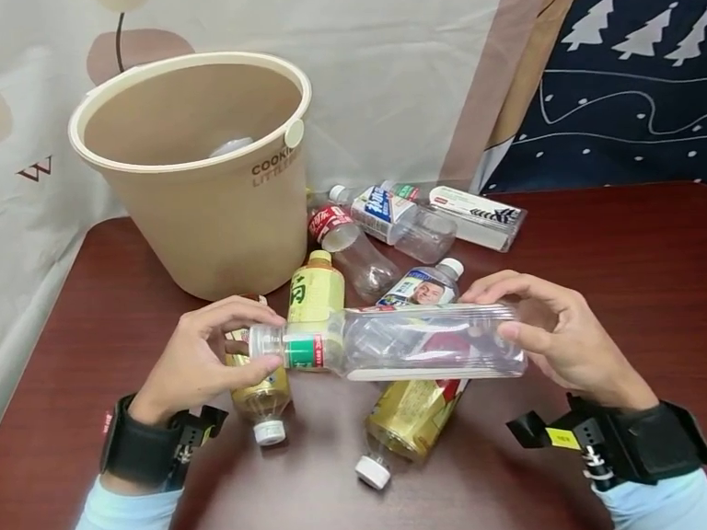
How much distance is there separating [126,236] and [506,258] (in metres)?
0.600

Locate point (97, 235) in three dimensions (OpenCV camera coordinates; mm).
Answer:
(-439, -55, 672)

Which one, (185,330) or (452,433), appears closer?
(185,330)

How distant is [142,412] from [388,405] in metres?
0.237

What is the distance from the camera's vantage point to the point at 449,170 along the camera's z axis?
2.294ft

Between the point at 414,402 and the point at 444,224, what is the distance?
11.00 inches

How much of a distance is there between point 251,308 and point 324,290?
0.641ft

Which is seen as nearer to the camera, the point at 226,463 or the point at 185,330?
the point at 185,330

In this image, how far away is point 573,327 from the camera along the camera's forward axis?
351 mm

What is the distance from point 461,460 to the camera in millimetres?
478

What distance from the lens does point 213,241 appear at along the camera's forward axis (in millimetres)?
460

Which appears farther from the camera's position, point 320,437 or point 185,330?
point 320,437

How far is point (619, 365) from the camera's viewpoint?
34.6cm

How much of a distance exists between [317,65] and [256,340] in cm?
38.8

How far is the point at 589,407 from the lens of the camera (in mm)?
370

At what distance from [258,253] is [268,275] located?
6.1 cm

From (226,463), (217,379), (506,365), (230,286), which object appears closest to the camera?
(217,379)

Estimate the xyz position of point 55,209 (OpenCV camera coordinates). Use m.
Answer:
(-0.446, -0.092, 0.572)

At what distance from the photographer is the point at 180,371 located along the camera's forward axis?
31.6cm

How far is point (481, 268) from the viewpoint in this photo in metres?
0.644

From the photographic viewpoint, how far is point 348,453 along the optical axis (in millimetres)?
470

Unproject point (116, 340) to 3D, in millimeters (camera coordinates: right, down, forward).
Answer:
(-318, 113, 536)

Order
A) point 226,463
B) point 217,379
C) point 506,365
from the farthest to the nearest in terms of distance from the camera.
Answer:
point 226,463 > point 506,365 > point 217,379
